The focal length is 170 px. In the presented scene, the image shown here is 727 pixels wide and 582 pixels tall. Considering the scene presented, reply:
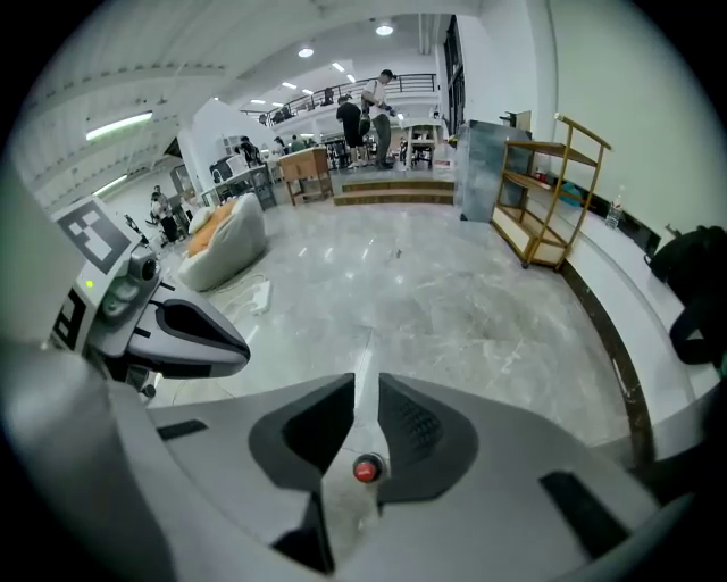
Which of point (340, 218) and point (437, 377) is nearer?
point (437, 377)

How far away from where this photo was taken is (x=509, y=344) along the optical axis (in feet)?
1.691

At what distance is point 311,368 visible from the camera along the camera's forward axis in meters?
0.555

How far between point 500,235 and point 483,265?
1.852 ft

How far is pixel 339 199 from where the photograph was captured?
2134 mm

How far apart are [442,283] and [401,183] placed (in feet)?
6.455

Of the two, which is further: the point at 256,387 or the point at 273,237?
the point at 273,237

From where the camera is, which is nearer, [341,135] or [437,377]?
[437,377]

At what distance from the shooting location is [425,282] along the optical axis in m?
0.823

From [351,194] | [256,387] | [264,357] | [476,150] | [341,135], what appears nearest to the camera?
[256,387]

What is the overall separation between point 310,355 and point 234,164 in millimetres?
4554

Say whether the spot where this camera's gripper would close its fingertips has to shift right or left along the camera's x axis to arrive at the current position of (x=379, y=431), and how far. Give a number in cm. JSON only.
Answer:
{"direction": "right", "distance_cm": 4.3}

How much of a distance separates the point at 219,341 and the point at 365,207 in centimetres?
212.2

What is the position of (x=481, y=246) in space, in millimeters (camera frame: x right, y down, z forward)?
(791, -314, 1043)

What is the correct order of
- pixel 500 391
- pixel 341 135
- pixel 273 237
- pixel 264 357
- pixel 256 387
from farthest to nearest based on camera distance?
1. pixel 341 135
2. pixel 273 237
3. pixel 264 357
4. pixel 256 387
5. pixel 500 391

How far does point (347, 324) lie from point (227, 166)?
5043 millimetres

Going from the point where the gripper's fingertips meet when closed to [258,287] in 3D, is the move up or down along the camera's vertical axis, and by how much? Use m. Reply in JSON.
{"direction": "up", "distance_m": 0.078}

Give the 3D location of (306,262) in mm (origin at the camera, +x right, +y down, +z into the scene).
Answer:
(-407, -197, 1105)

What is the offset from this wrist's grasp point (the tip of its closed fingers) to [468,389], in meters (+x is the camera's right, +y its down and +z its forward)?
(0.318, 0.247, 0.333)

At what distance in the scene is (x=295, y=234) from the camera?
5.067 feet

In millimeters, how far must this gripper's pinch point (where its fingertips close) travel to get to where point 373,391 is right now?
453

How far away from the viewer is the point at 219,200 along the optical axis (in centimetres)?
314.6

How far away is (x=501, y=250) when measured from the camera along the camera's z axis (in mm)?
984

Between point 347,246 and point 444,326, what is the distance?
34.22 inches

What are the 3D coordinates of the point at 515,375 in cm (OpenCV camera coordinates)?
(49.2, 28.0, 43.0)

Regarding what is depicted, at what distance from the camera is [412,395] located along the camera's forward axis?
0.262 ft

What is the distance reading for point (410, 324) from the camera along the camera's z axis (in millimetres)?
651
